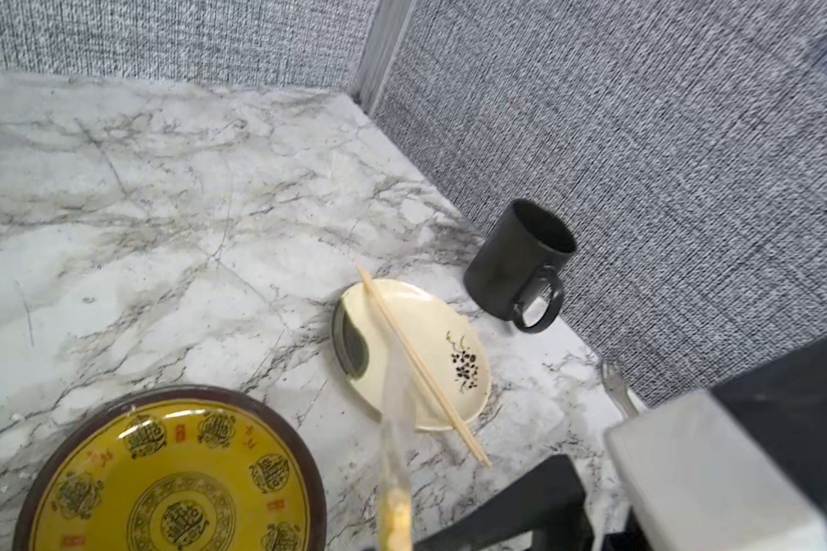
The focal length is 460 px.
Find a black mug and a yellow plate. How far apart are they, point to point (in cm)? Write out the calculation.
Black mug: pixel (521, 258), depth ≈ 44.8 cm
Yellow plate: pixel (170, 526), depth ≈ 24.5 cm
Offset across the image ≈ 29.0 cm
Depth offset = 44.8 - 24.5 = 20.3 cm
Straight-line distance = √(offset across the image² + depth offset²) = √(29.0² + 20.3²) = 35.4 cm
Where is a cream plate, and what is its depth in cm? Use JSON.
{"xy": [443, 333], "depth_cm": 43.0}
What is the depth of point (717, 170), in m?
0.482
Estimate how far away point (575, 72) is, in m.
0.550
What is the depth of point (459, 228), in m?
0.581
